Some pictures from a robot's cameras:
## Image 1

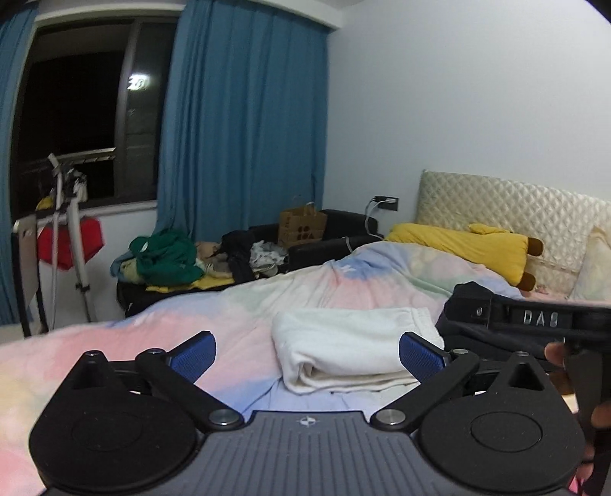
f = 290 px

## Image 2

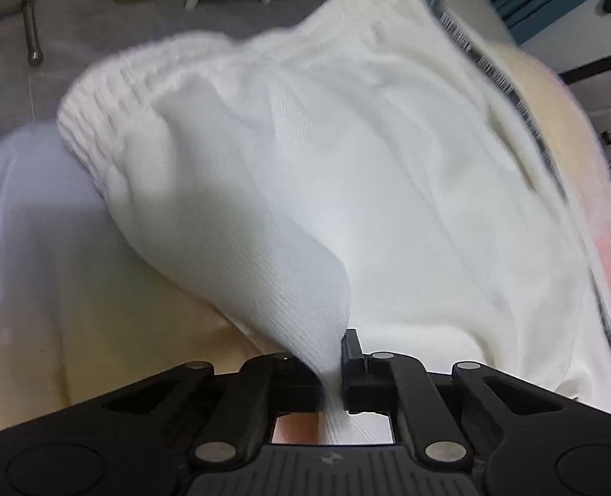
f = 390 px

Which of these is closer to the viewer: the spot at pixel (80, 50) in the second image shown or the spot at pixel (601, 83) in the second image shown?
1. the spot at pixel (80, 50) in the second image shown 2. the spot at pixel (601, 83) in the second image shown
1
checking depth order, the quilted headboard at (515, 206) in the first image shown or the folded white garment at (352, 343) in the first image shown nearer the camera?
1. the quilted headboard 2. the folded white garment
2
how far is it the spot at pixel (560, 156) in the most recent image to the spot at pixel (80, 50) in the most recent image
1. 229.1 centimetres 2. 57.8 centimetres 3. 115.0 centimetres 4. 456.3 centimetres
3
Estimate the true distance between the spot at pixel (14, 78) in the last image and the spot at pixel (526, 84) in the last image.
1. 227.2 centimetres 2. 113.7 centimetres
2
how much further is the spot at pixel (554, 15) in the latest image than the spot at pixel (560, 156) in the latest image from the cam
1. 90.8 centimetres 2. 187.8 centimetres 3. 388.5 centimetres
1
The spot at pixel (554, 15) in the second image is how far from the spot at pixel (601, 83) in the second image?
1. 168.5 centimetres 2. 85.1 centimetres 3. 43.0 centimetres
3
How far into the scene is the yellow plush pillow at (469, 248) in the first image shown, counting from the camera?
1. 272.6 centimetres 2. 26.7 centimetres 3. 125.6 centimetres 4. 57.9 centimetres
3
